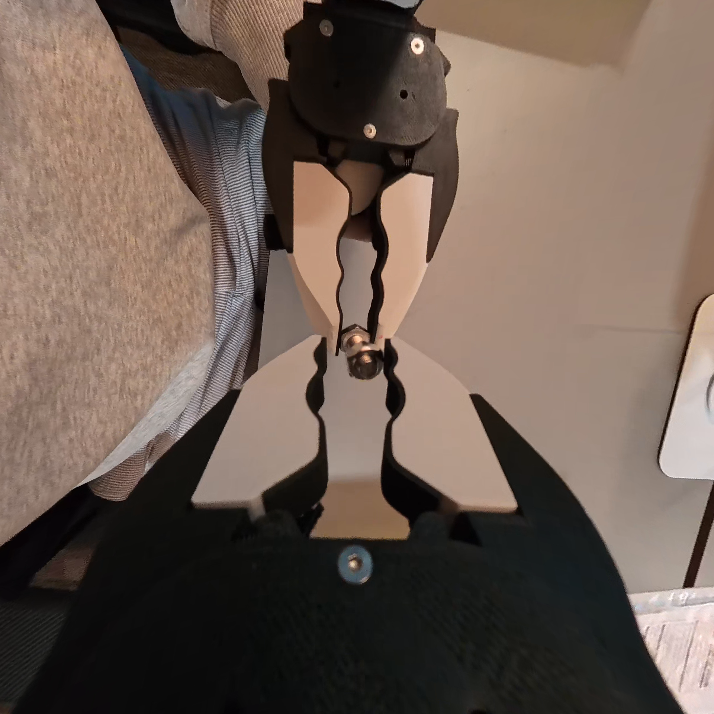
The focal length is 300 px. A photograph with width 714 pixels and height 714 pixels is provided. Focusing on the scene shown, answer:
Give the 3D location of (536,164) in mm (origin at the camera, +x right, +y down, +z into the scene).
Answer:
(176, -189, 294)

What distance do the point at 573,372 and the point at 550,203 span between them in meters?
0.181

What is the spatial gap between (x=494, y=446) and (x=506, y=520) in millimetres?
20

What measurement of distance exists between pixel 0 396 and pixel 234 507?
0.190m

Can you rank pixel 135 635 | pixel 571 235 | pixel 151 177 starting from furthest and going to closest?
1. pixel 571 235
2. pixel 151 177
3. pixel 135 635

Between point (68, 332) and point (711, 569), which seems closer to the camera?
point (68, 332)

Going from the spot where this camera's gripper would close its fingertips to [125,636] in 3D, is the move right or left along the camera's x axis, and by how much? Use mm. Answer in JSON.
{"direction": "left", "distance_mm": 32}

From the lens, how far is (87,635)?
0.045 m

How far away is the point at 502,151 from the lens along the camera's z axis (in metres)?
0.287

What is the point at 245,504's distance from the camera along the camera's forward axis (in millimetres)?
63

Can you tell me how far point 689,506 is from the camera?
389 millimetres

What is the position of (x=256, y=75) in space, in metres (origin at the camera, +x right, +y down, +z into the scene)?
(-0.063, -0.178, 0.189)

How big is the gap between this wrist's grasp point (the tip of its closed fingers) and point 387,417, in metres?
0.178

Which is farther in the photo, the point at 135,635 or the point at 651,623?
the point at 651,623

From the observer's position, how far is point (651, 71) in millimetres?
299

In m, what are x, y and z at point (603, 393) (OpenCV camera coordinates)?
(0.284, 0.042, 0.344)

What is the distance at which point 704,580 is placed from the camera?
0.412 m

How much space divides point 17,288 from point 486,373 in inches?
14.57

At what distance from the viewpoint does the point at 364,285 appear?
284 mm

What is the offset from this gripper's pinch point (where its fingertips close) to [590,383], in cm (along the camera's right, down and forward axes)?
(26.5, 3.7, 19.4)

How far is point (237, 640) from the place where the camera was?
0.042 m

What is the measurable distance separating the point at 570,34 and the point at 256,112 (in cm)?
31.3

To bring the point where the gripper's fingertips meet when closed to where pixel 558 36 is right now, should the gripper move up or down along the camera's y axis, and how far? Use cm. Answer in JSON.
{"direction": "up", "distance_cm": 29.3}

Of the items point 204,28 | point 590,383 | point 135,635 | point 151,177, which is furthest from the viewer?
point 590,383

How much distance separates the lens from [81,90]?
19.4cm

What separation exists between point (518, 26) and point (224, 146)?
298 millimetres

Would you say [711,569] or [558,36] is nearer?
[558,36]
